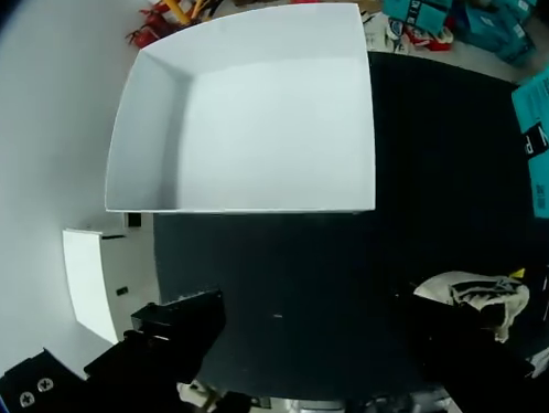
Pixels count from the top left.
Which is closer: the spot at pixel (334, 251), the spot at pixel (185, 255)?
the spot at pixel (334, 251)
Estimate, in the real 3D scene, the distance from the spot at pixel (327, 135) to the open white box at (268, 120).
4.1 inches
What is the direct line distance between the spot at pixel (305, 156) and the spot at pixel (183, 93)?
11.9 inches
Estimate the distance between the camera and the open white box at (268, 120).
15.0 inches
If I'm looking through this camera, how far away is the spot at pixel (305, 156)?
14.3 inches
